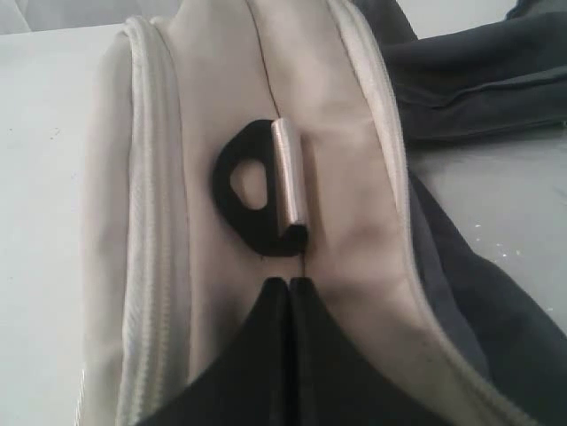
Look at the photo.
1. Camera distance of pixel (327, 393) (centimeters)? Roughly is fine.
Depth: 7 centimeters.
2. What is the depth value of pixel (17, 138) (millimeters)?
It's about 437 millimeters away.
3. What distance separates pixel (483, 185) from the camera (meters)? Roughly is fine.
About 0.30 meters from the camera.
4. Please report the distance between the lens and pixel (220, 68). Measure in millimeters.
About 187 millimeters.
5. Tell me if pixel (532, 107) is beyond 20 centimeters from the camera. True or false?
true
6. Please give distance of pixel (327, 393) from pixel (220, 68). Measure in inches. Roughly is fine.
Roughly 6 inches in a straight line.
